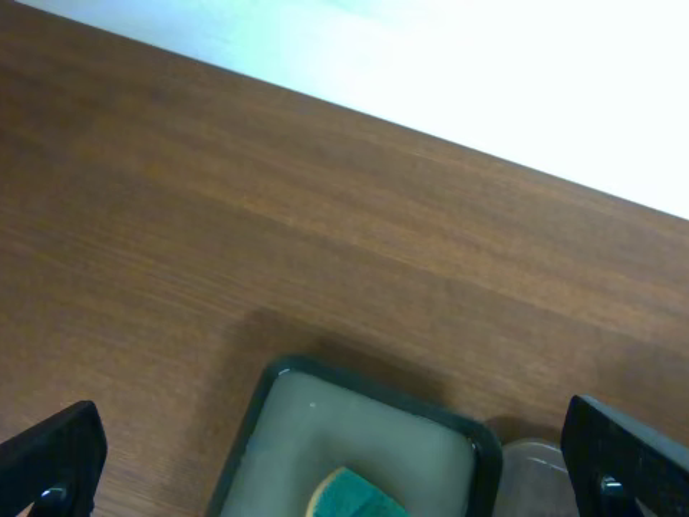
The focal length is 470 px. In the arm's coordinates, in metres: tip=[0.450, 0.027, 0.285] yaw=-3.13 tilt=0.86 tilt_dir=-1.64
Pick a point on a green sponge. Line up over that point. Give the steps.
Green sponge: pixel (346, 496)
Where the gripper would land: (296, 448)
Error right in the picture ≈ 0.037 m
Error up in the picture ≈ -0.031 m
Picture right, in the arm's axes = (cos(yaw), sin(yaw)) = (cos(-3.13), sin(-3.13)) = (-1.000, -0.012)
Picture up, in the arm's axes = (-sin(yaw), cos(yaw)) = (0.012, -1.000)
Move = error right × picture right + error up × picture up = 0.037 × (-1.000, -0.012) + (-0.031) × (0.012, -1.000) = (-0.037, 0.031) m
Target = tip + move = (0.450, 0.027) + (-0.037, 0.031) = (0.413, 0.058) m
Distance to move = √((-0.037)² + 0.031²) = 0.048 m
Lined up to begin with (within 0.02 m)? 0.048 ≥ 0.02, so no
